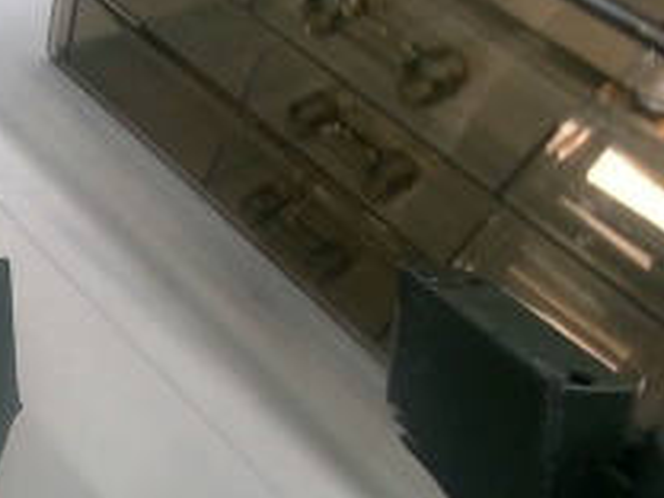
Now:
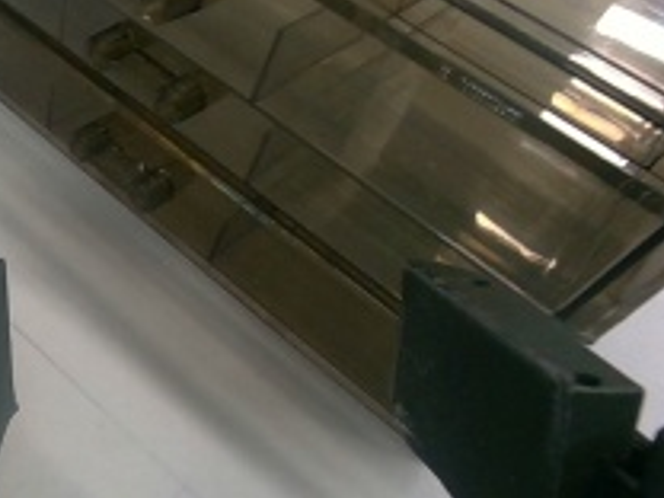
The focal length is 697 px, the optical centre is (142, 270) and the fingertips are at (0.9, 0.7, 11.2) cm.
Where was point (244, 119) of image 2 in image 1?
[457, 202]
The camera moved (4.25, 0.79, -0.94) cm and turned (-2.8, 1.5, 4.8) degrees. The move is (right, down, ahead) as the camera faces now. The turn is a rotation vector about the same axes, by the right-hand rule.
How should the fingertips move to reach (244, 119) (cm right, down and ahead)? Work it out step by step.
In image 1: (457, 202)
Lens distortion: small
With the camera's turn undone = (457, 202) rotated by (2.8, -1.5, -4.8) degrees = (429, 143)
Shift in x = 429 - 244 = 185 px
Pixels from centre = 429 - 142 = 287 px
Depth = (focal length * move right - pixels from centre * move ahead) / shift = (697 * 4.25 - 287 * (-0.94)) / 185 = (2962.25 - (-269.78)) / 185 = 3232.03 / 185 = 17.5 cm
Right of the camera = (x - centre x) * depth / focal length = (244 - 142) * 17.5 / 697 = 2.6 cm
Down from the camera = (y - centre y) * depth / focal length = (119 - 270) * 17.5 / 697 = -3.8 cm
Offset = (right, down, depth) - fingertips = (2.6, -3.8, 17.5) - (0.9, 0.7, 11.2) = (1.7, -4.5, 6.3) cm
Would closing now pinch that exact spot? no
